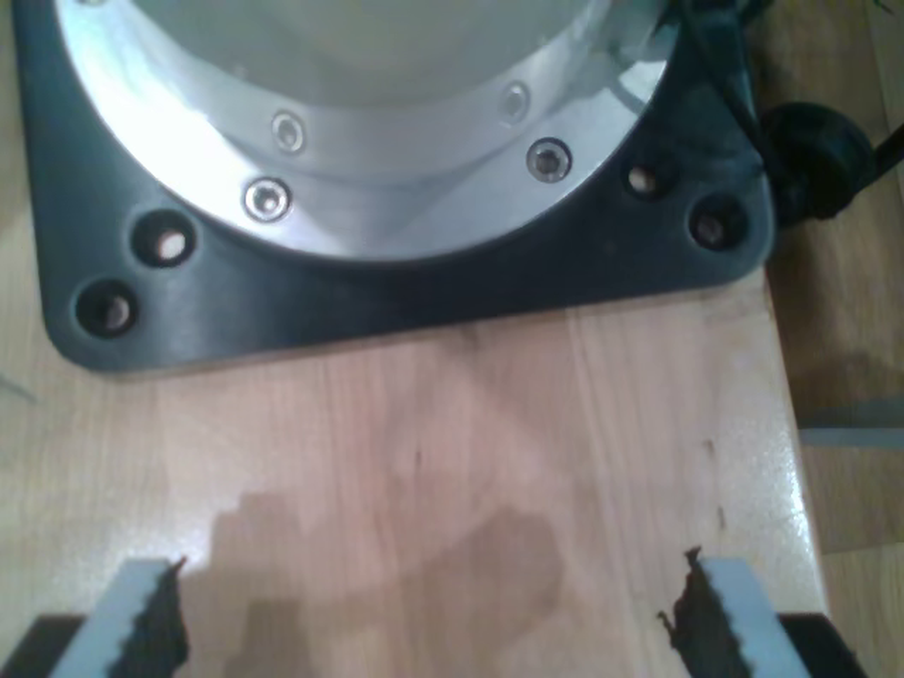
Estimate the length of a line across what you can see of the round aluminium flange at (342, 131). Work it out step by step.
Real size ≈ 9.6 cm
Edges: (112, 131), (630, 131)
Size in the image = 630 - 112 = 518 px
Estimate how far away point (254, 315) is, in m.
0.172
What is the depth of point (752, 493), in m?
0.177
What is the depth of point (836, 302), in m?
0.942
